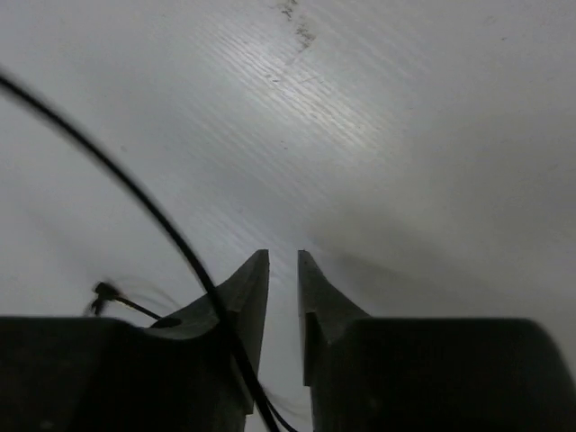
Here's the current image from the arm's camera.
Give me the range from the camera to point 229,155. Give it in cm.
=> 17.7 cm
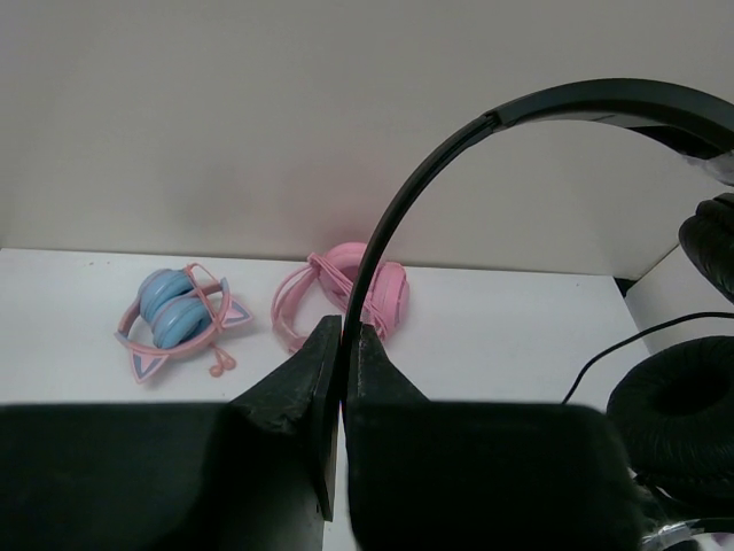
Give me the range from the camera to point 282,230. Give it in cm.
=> 71.5 cm
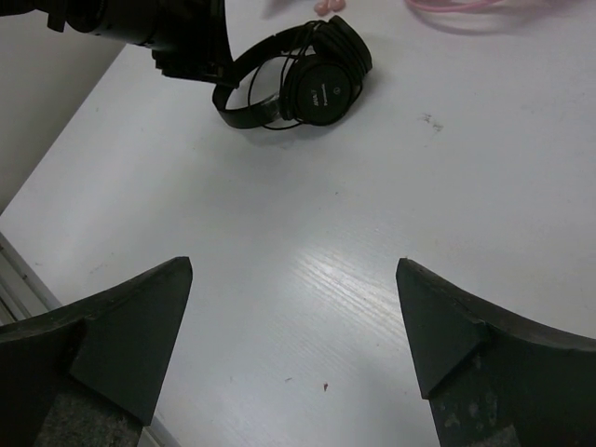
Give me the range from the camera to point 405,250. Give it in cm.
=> 32.0 cm
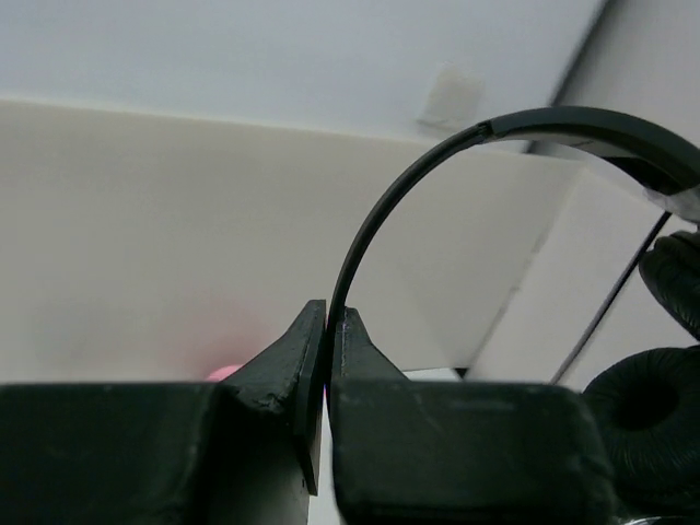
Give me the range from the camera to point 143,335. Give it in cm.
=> 67.2 cm
